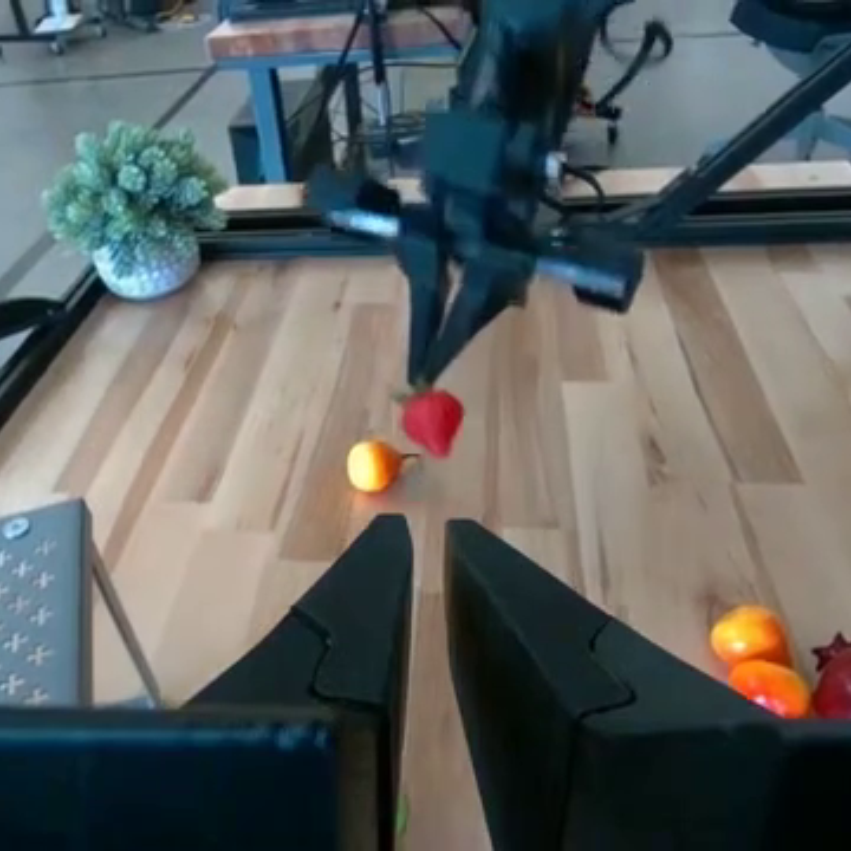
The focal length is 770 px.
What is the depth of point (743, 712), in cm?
5.7
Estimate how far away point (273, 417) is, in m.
0.551
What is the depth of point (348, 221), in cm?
43.3
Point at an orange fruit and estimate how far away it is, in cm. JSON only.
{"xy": [745, 637], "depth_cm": 34.4}
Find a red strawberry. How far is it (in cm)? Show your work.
Location: (431, 410)
Edges: (419, 445), (441, 390)
Span in pixels = √((441 - 419)² + (445 - 390)²) = 59 px
Actual span ≈ 3.0 cm
Distance = focal length · actual span / span in pixels = 770 · 3.0 / 59 = 39.2 cm
